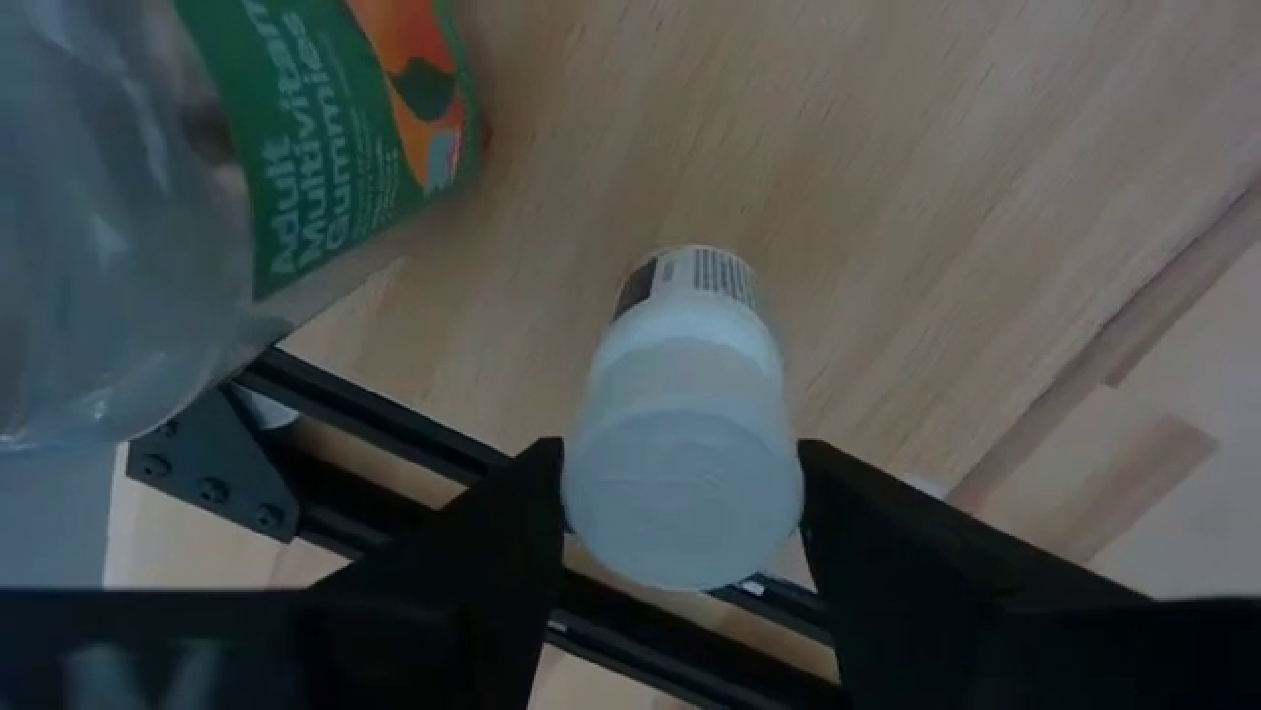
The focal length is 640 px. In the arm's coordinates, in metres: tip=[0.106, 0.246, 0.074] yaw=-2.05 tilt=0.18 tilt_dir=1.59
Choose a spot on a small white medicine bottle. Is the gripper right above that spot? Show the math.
Small white medicine bottle: at (678, 444)
Going straight down, the gripper lands at: (693, 472)
Gap right in the picture ≈ -0.001 m
Gap up in the picture ≈ 0.017 m
Picture right, in the arm's axes = (cos(yaw), sin(yaw)) = (cos(-2.05), sin(-2.05)) = (-0.461, -0.887)
Picture up, in the arm's axes = (-sin(yaw), cos(yaw)) = (0.887, -0.461)
Move = gap right × picture right + gap up × picture up = -0.001 × (-0.461, -0.887) + 0.017 × (0.887, -0.461) = (0.016, -0.007) m
New position = tip + move = (0.106, 0.246) + (0.016, -0.007) = (0.122, 0.239) m
Distance to move = √(0.016² + (-0.007)²) = 0.017 m
Lined up (within 0.02 m)? 0.017 < 0.02, so yes
